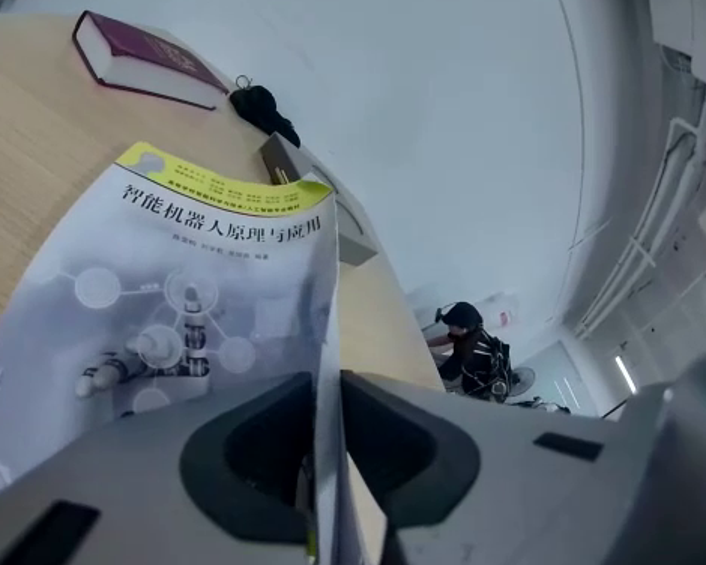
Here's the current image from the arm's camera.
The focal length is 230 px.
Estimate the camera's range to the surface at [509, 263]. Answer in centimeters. I'd say 176 centimeters.
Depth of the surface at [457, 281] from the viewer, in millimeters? That's 1742 millimeters.
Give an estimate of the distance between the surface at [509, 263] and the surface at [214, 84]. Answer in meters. Roughly 2.17 meters.
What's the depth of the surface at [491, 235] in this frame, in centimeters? It's roughly 141 centimeters from the lens.
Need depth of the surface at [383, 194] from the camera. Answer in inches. I'd say 39 inches.
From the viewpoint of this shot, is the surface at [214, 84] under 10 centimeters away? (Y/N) N
